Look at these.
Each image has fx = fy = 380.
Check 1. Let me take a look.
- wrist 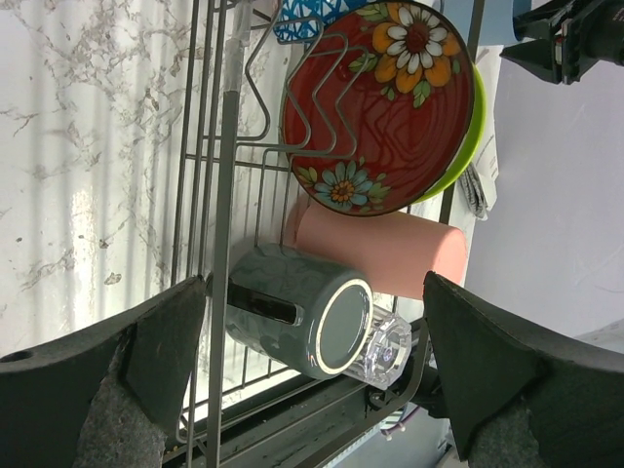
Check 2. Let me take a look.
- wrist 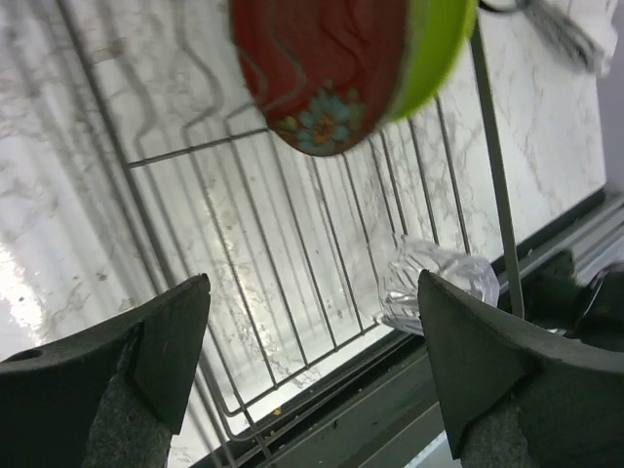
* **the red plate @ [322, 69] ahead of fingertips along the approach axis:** 14.8 centimetres.
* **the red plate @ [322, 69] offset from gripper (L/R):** Right: 0.5 centimetres.
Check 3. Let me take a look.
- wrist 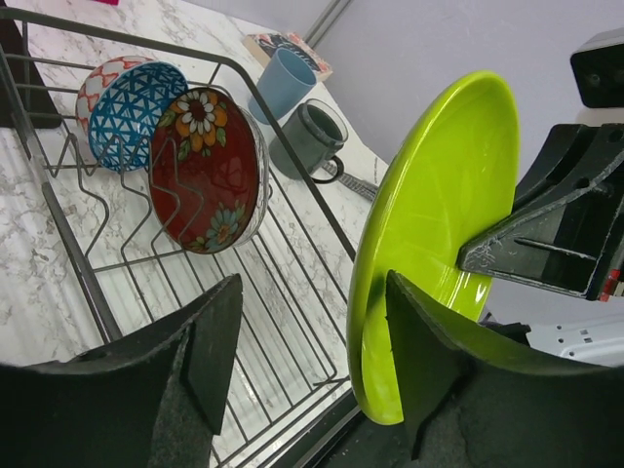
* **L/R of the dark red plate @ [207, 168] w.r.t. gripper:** Left.
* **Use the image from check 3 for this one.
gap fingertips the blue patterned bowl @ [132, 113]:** 35.3 centimetres.
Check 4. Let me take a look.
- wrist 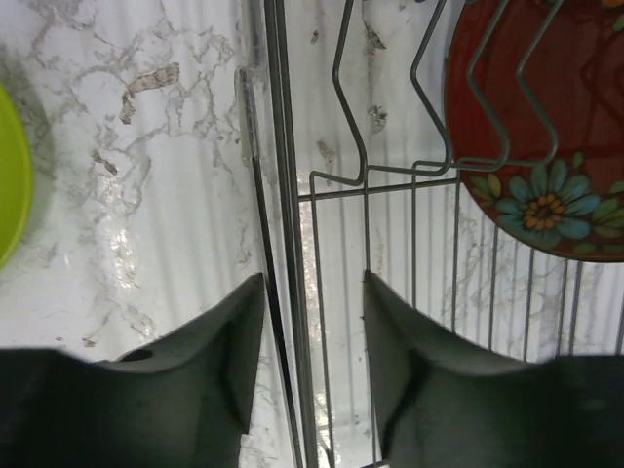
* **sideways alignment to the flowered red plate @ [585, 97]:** Right: 11.3 centimetres.
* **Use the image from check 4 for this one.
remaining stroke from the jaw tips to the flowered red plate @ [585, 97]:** 6.3 centimetres.
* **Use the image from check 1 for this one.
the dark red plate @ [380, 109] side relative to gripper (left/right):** Right.
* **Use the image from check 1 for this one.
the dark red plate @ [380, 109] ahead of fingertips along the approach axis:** 17.9 centimetres.
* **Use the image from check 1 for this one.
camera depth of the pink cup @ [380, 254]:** 29.5 centimetres.
